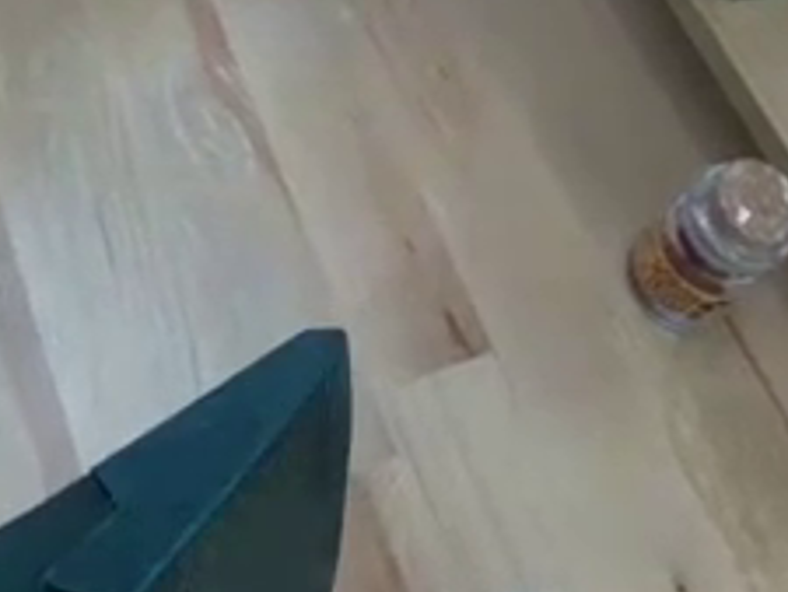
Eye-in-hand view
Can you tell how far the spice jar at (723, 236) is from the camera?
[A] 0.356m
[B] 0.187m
[A] 0.356m
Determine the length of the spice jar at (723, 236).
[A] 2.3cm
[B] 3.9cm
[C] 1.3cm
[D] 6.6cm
[D] 6.6cm
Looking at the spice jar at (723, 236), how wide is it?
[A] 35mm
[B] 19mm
[A] 35mm
